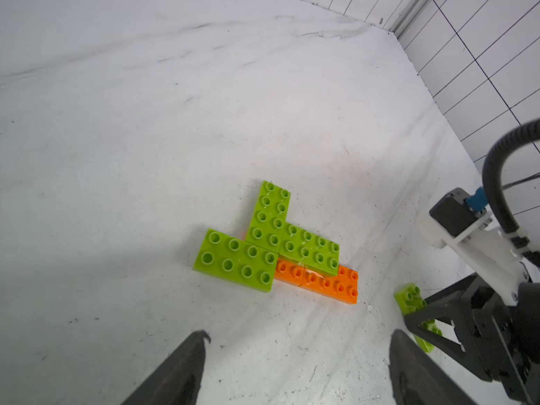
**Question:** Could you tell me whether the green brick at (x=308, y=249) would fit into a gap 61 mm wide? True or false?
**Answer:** True

